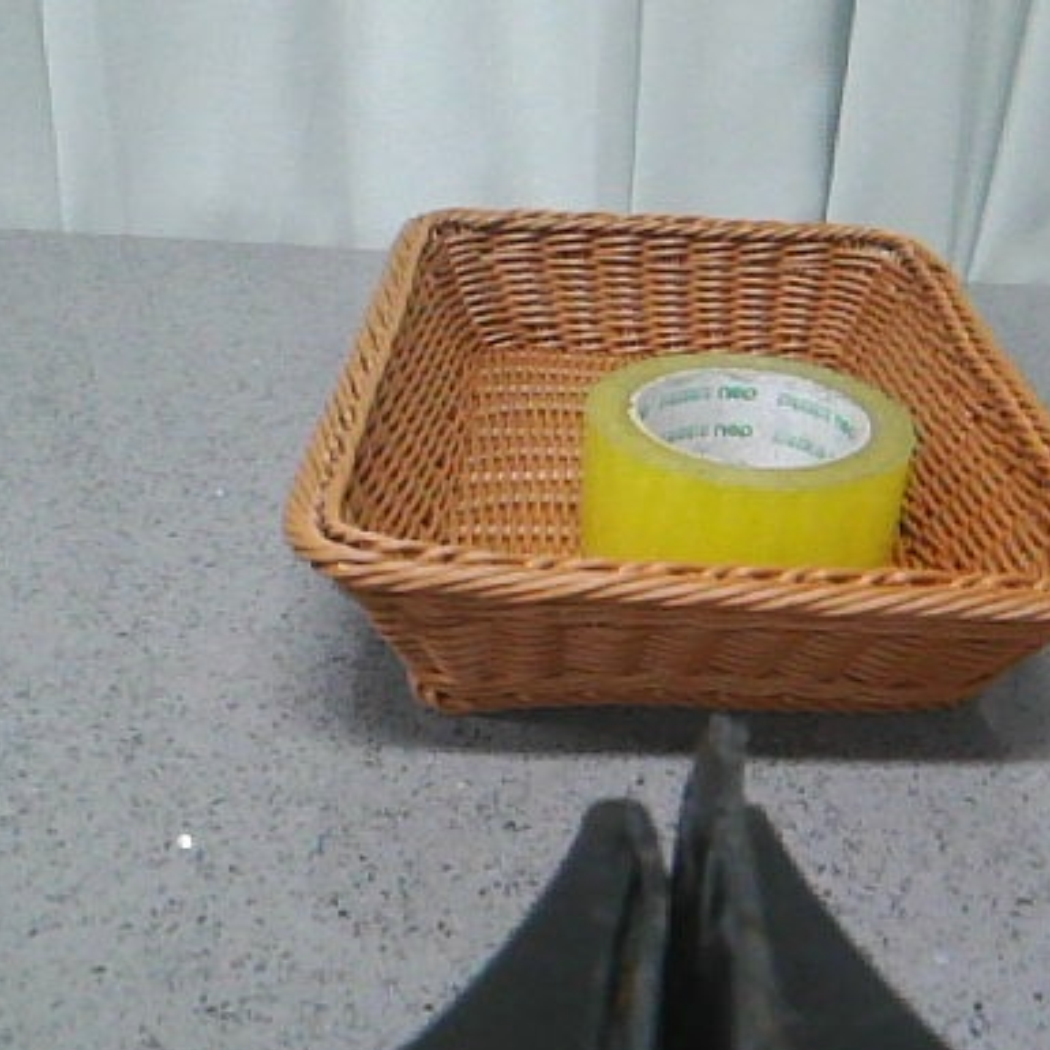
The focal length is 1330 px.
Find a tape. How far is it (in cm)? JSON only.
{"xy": [666, 484], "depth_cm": 40.6}
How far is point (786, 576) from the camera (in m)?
0.35
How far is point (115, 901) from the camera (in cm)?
32.4
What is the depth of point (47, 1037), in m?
0.29
